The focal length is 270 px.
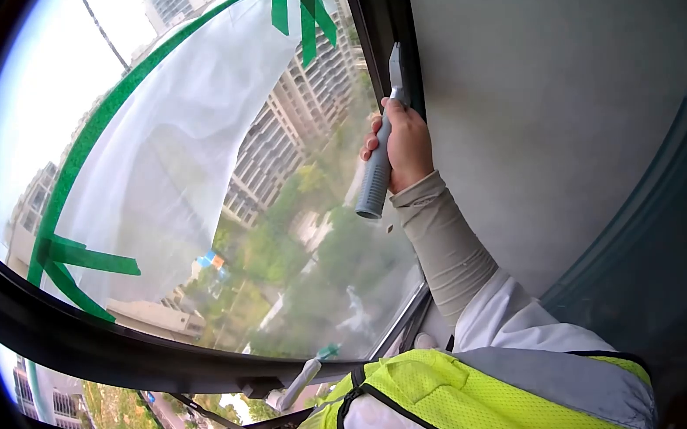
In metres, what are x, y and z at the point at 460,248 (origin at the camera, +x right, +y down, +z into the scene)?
(0.122, 0.036, 0.261)

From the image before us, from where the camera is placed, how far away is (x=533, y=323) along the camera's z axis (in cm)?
21.0

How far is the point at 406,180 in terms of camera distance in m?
0.270

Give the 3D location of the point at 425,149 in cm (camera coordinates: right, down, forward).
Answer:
(8.5, -7.0, 27.3)

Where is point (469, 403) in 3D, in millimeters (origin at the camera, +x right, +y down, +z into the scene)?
(92, 148, 155)

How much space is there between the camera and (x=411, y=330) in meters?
1.165

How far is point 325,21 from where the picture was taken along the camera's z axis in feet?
0.835

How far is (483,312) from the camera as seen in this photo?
0.803ft

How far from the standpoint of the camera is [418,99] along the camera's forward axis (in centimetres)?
38.0

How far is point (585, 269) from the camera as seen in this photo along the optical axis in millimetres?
354

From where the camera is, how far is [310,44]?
0.260 meters

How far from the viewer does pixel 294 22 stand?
236 millimetres
